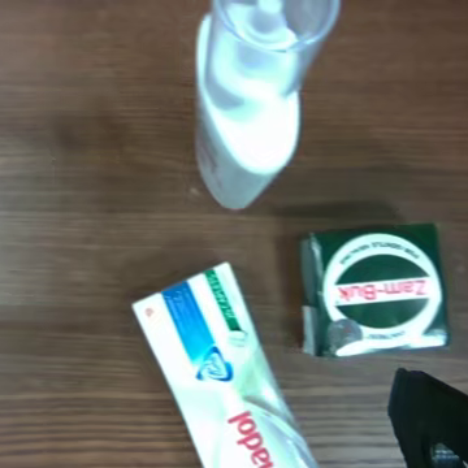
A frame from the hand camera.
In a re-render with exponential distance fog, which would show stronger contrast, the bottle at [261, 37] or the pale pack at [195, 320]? the bottle
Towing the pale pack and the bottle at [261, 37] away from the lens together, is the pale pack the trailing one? no
